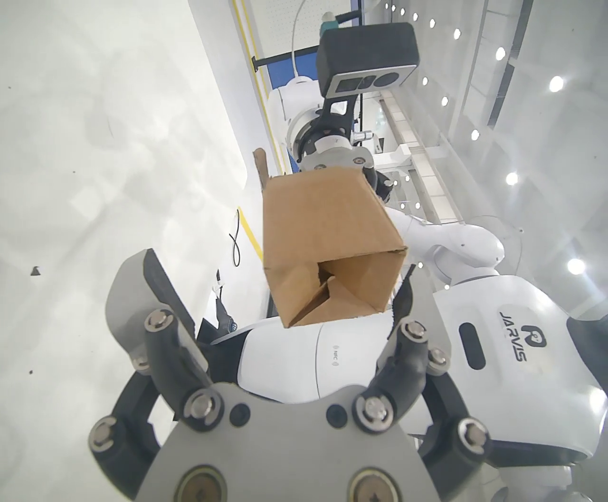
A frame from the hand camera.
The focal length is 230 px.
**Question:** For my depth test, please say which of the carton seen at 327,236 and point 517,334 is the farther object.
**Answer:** point 517,334

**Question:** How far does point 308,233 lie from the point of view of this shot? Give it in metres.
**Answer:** 0.139 m

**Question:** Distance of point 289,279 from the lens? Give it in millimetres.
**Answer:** 149 mm

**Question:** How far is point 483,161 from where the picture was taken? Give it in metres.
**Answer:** 3.857 m

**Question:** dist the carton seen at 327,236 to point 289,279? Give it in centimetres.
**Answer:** 3.7 cm

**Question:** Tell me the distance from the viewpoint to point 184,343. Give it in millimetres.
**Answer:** 75 mm

